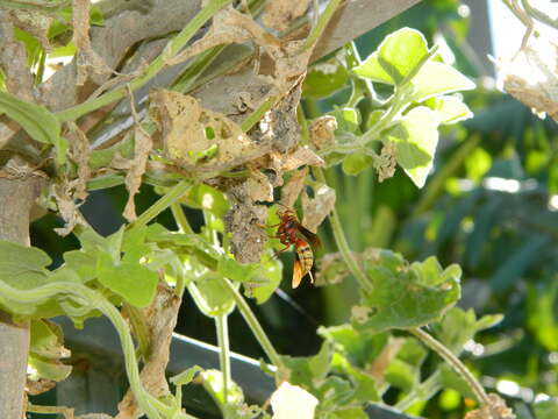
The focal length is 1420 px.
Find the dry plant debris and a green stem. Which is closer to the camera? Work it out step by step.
Dry plant debris: at (200, 135), depth ≈ 37.0 cm
Green stem: at (344, 243), depth ≈ 47.2 cm
Compare the depths: 37.0 < 47.2
Closer to the camera: dry plant debris
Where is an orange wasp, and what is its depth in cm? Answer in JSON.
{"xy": [299, 242], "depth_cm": 41.6}
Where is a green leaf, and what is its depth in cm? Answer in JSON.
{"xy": [405, 292], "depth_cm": 48.8}
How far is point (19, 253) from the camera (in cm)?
36.6
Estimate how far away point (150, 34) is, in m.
0.390
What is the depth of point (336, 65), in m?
0.465
